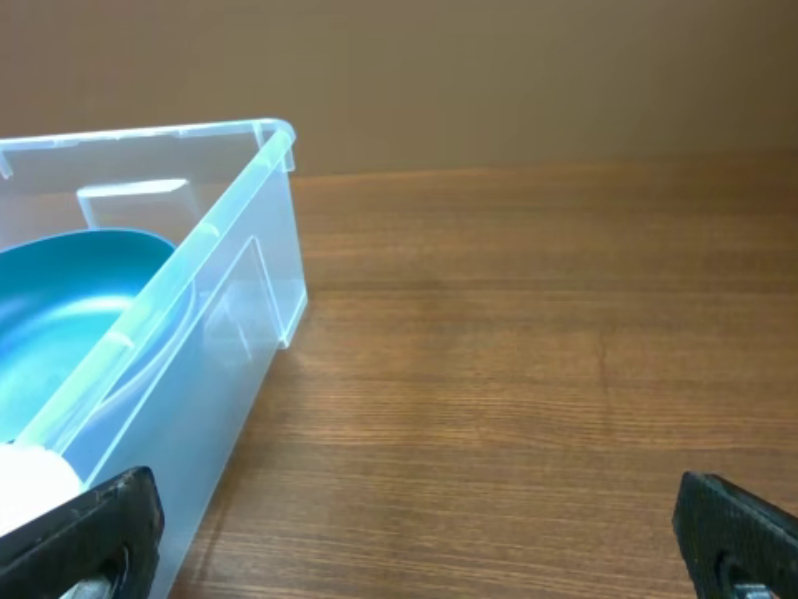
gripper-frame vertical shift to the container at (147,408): down by 6.0cm
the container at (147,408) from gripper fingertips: 16.9cm
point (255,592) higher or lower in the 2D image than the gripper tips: lower
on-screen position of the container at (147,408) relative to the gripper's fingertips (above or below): above
